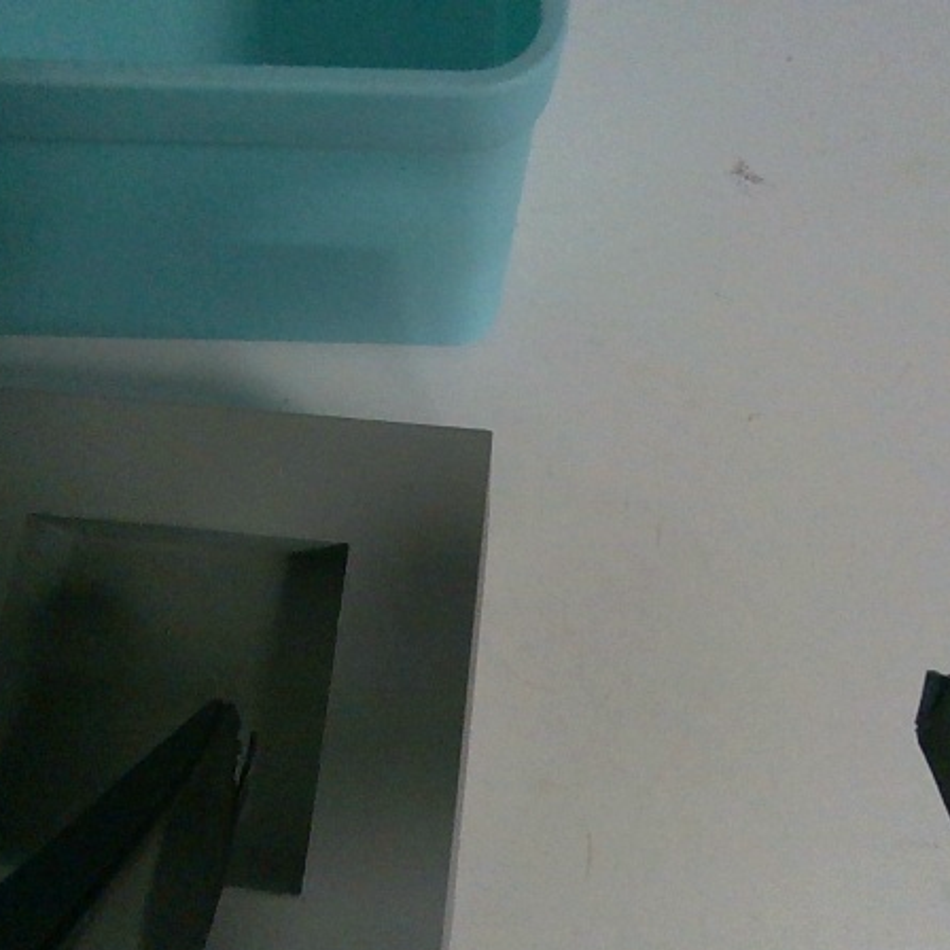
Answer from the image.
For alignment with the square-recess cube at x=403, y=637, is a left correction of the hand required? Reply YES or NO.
YES
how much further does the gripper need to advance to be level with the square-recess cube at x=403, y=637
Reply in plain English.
I'd say 2.7 cm.
